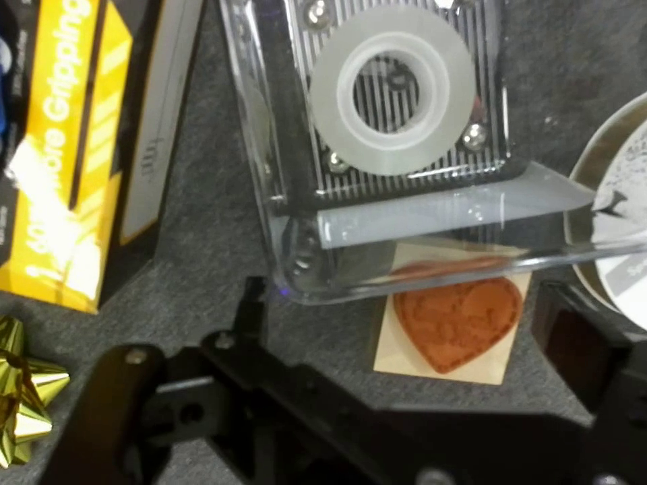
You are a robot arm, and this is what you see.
Query: Going by depth from the camera, is the red-brown heart at column 465, row 316 the nearer one relative to point column 515, row 384?
1. Yes
2. No
Result: 1
Query: Is it the grey cloth at column 202, row 222 or point column 87, row 94 that's closer to the camera?
1. the grey cloth at column 202, row 222
2. point column 87, row 94
Result: 2
Query: Is the distance from the camera to point column 43, row 21 smaller than the distance from the camera to point column 206, row 246?
1. Yes
2. No
Result: 1
Query: What is the depth value of point column 559, row 73?
1. 43 centimeters
2. 28 centimeters
3. 18 centimeters
Result: 3
Query: Guess how far point column 378, row 27 is from the lens.
1. 25 centimeters
2. 15 centimeters
3. 10 centimeters
4. 40 centimeters
Result: 2
